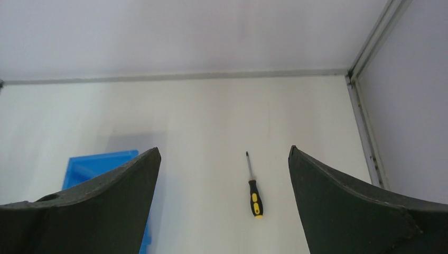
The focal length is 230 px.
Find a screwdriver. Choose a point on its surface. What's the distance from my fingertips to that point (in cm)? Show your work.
Where the fingertips would meet: pixel (223, 151), depth ≈ 14.9 cm
Screwdriver: pixel (255, 200), depth ≈ 49.3 cm
Ahead = object depth - fingertip depth = 49.3 - 14.9 = 34.4 cm
Right of the fingertips ≈ 6.7 cm
Down from the fingertips ≈ 14.5 cm
Straight-line distance = √(ahead² + right² + down²) = √(34.4² + 6.7² + 14.5²) = 37.9 cm
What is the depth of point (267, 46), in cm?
60.9
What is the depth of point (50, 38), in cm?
61.6
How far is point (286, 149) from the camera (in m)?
0.570
